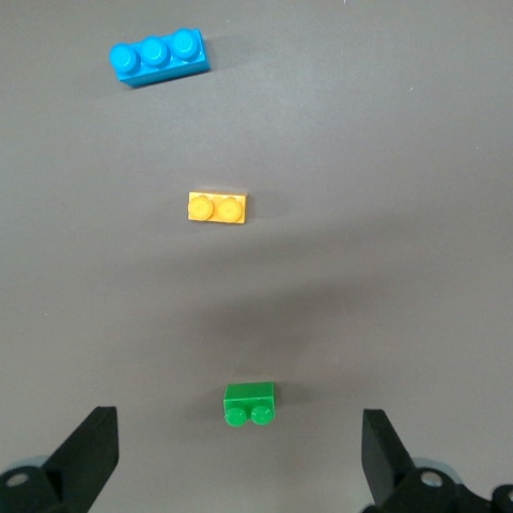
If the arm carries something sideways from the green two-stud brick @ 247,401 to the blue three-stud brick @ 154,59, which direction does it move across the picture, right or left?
Left.

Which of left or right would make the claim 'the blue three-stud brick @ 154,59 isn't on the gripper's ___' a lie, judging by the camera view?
Left.

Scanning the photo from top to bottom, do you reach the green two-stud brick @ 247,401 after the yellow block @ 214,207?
Yes.

